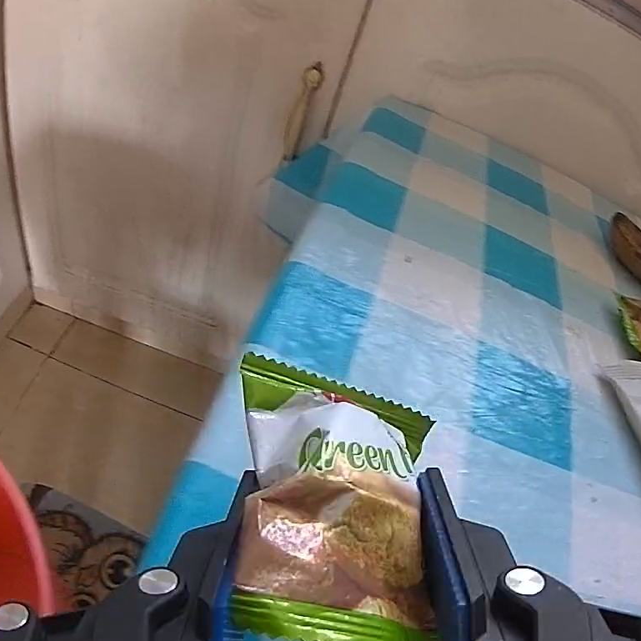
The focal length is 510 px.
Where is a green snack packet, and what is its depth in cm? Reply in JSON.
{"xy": [329, 566], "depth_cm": 8.8}
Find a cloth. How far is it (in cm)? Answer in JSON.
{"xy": [449, 279], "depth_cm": 27.0}
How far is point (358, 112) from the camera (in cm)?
44.0
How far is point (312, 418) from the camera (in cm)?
11.7
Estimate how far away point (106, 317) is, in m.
0.82
